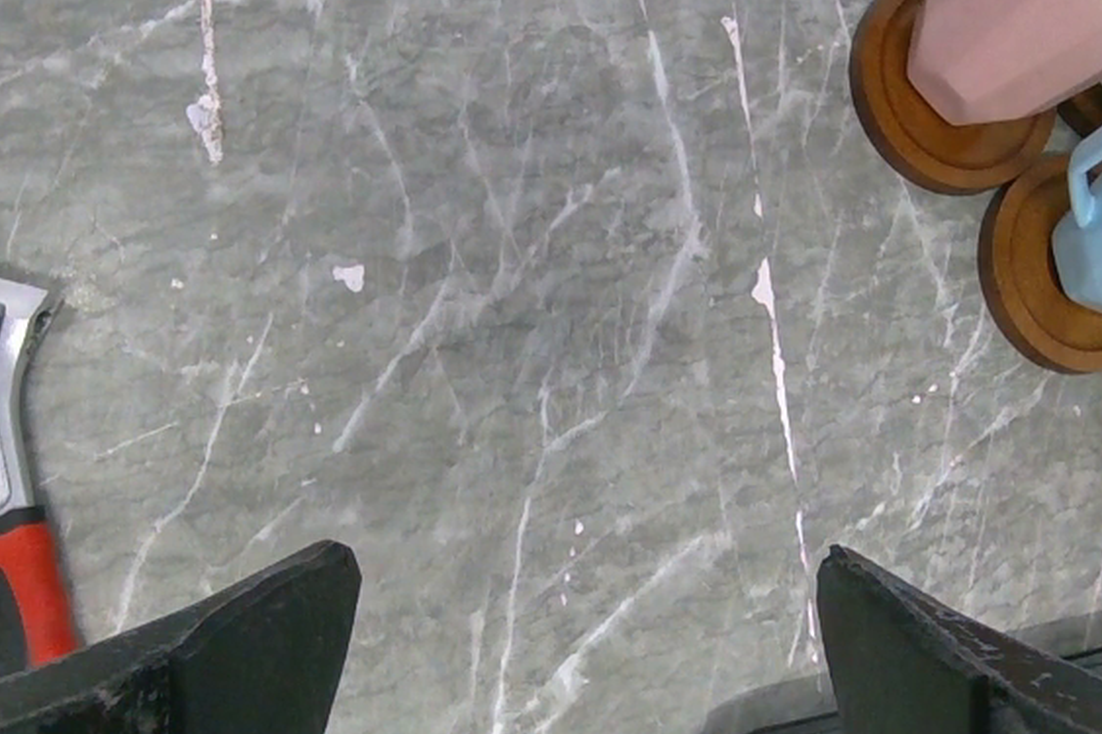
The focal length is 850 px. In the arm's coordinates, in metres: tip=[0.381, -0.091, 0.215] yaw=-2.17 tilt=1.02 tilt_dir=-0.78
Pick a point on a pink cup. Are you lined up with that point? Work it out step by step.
Pink cup: pixel (1018, 44)
Where the gripper would land, going straight down: (465, 554)
Offset right in the image ~ 0.198 m
Offset up in the image ~ 0.199 m
Image right, in the arm's axes = (cos(yaw), sin(yaw)) = (cos(-2.17), sin(-2.17)) = (-0.564, -0.826)
Image up, in the arm's axes = (-sin(yaw), cos(yaw)) = (0.826, -0.564)
Move = offset right * image right + offset up * image up = 0.198 * (-0.564, -0.826) + 0.199 * (0.826, -0.564) = (0.053, -0.276) m
Goal = tip + move = (0.381, -0.091) + (0.053, -0.276) = (0.434, -0.367) m
Length of the move = sqrt(0.053**2 + (-0.276)**2) = 0.281 m
Lined up (within 0.02 m)? 0.281 >= 0.02, so no
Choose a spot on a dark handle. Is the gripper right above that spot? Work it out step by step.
Dark handle: pixel (10, 611)
Where the gripper would land, going straight down: (465, 554)
Offset right in the image ~ -0.155 m
Offset up in the image ~ -0.021 m
Image right, in the arm's axes = (cos(yaw), sin(yaw)) = (cos(-2.17), sin(-2.17)) = (-0.564, -0.826)
Image up, in the arm's axes = (-sin(yaw), cos(yaw)) = (0.826, -0.564)
Move = offset right * image right + offset up * image up = -0.155 * (-0.564, -0.826) + (-0.021) * (0.826, -0.564) = (0.070, 0.140) m
Goal = tip + move = (0.381, -0.091) + (0.070, 0.140) = (0.451, 0.049) m
Length of the move = sqrt(0.070**2 + 0.140**2) = 0.157 m
Lined up (within 0.02 m)? 0.157 >= 0.02, so no
